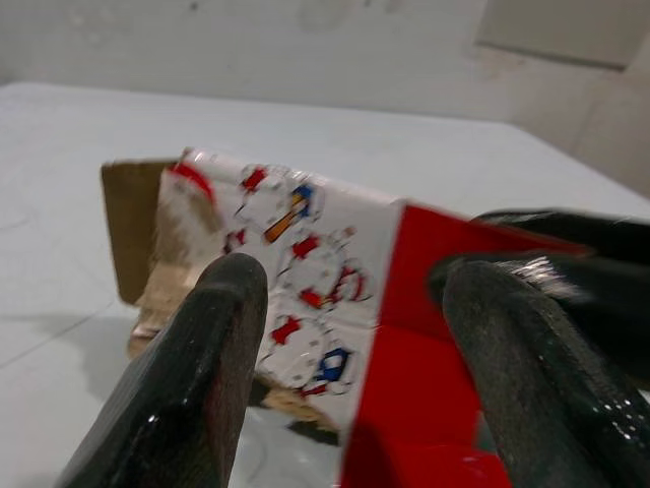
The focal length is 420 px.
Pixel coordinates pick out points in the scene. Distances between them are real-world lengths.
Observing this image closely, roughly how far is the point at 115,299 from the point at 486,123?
806 millimetres

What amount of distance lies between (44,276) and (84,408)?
101 millimetres

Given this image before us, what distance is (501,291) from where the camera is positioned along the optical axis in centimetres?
8.1

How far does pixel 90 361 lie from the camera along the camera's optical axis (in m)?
0.18

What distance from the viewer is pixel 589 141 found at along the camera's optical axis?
875mm

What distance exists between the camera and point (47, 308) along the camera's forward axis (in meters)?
0.21

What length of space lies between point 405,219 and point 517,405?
82 millimetres

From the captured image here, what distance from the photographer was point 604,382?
59 millimetres

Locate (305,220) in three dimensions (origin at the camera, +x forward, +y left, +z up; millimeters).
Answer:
(157, 10, 10)

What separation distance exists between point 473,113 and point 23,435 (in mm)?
871

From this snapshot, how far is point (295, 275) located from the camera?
0.16 meters

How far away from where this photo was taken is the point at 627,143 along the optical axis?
0.89 metres

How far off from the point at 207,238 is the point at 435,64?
0.78 metres

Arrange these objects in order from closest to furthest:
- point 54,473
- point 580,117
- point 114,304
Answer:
1. point 54,473
2. point 114,304
3. point 580,117

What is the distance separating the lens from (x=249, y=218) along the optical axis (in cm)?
16.1

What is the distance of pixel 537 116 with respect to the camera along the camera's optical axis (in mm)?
852

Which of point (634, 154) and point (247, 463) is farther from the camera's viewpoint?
point (634, 154)

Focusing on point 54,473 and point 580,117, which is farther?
point 580,117

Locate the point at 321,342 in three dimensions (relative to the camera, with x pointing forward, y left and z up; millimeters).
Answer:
(159, 4, -37)

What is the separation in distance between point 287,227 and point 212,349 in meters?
0.10

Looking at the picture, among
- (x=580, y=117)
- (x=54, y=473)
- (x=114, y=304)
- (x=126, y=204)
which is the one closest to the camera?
(x=54, y=473)

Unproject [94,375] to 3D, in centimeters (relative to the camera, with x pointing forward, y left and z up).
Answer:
(17.7, 10.1, -5.6)

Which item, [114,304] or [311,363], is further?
[114,304]
